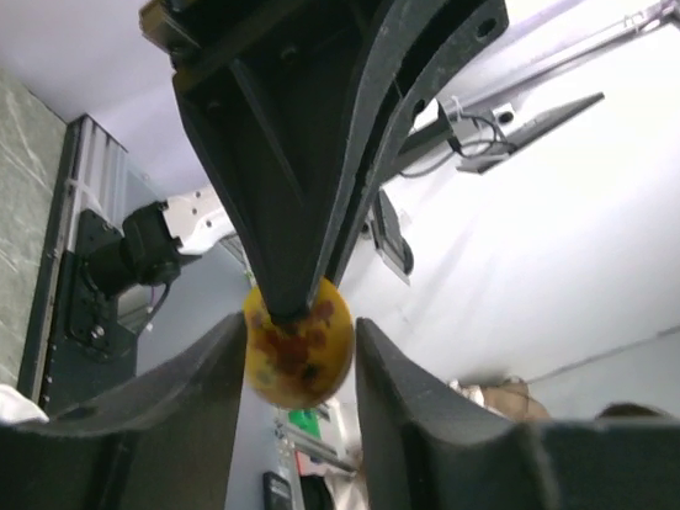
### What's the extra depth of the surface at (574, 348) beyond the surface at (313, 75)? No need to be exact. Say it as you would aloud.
One hundred ninety-nine centimetres.

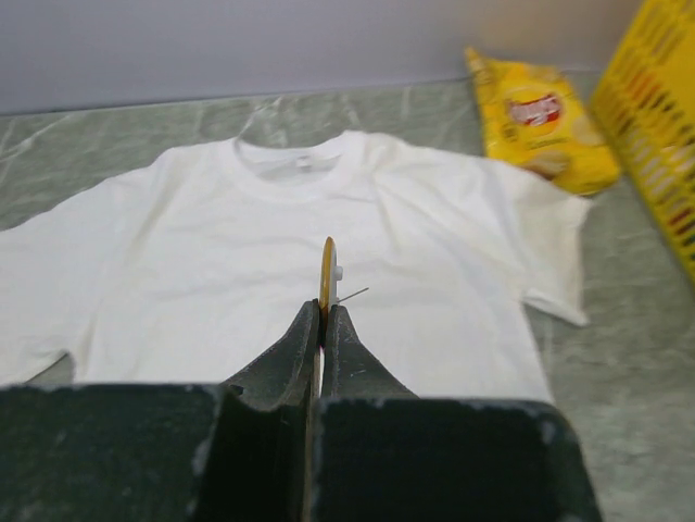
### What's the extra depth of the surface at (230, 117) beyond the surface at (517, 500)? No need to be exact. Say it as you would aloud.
Fifty-two centimetres.

